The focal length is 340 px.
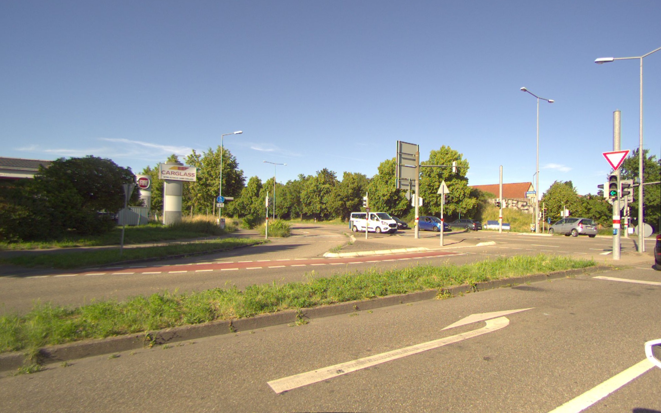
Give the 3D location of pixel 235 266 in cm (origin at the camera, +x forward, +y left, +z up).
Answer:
(1048, 303, -172)

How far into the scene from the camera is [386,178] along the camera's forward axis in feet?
209

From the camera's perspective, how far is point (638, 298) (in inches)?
250

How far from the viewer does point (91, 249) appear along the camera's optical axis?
13.6 meters

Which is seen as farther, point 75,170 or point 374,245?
point 75,170

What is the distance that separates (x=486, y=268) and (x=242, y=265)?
729 centimetres

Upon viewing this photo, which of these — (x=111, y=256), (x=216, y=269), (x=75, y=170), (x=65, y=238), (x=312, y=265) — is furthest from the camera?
(x=75, y=170)

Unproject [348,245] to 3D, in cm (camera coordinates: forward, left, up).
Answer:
(1680, -79, -172)

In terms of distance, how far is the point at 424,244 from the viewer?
1904 centimetres

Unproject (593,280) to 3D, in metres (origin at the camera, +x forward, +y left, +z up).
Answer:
(8.17, -6.27, -1.66)

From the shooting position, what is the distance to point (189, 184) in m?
39.5

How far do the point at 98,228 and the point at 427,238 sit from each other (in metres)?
19.6

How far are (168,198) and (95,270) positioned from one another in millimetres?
24522

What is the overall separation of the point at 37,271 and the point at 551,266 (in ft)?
48.4

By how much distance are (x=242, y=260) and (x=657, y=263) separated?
1310cm

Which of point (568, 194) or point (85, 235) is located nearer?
point (85, 235)

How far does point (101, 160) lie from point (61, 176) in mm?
2226

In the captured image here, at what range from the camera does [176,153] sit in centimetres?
5208

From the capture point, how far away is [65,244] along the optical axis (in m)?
15.5

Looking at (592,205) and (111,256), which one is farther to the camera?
(592,205)

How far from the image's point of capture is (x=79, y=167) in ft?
62.0

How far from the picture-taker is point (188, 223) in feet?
86.9

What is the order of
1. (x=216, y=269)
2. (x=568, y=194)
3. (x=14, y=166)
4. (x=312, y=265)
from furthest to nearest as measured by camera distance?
1. (x=568, y=194)
2. (x=14, y=166)
3. (x=312, y=265)
4. (x=216, y=269)
